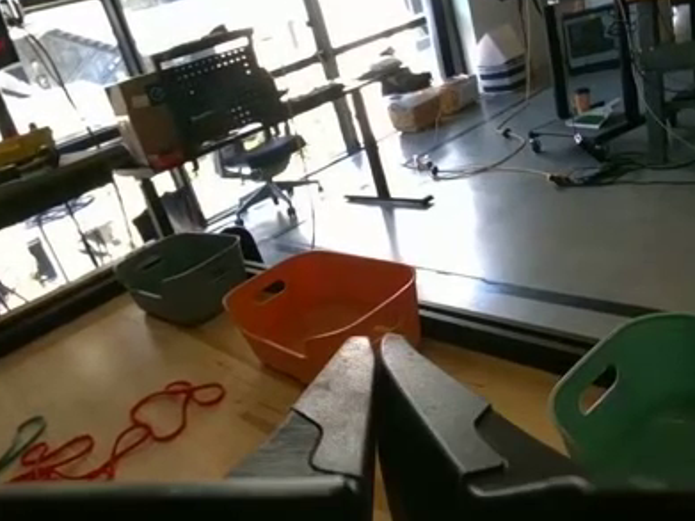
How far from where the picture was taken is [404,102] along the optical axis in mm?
4639

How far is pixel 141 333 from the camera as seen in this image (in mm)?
611

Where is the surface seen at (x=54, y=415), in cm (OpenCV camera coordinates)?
(-26.1, 13.8, 49.9)

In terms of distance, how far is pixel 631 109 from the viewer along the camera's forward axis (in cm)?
323.9

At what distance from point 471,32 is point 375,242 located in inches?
113.51

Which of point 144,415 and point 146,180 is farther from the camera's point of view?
point 146,180

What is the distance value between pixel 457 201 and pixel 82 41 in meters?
2.440

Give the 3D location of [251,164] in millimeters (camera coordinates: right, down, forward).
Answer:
(-582, -580, 3453)

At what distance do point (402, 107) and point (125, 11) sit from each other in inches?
84.99

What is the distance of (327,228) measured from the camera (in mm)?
3483

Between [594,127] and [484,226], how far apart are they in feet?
3.522

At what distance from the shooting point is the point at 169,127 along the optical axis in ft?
7.546

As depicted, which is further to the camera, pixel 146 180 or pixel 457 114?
pixel 457 114

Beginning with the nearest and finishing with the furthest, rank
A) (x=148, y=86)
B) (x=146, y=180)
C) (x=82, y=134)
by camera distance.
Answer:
(x=148, y=86) < (x=146, y=180) < (x=82, y=134)

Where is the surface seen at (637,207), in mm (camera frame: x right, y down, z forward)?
(1278, -237, 2582)

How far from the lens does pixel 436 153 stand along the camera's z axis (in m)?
4.231

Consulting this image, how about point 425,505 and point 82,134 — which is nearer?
point 425,505

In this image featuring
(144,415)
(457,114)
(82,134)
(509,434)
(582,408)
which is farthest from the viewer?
(457,114)

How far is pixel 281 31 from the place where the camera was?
14.147ft

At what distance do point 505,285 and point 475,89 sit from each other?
11.023 feet

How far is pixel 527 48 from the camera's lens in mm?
5011

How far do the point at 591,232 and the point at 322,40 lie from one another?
288.1cm

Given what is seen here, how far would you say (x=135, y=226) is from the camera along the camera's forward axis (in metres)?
2.853
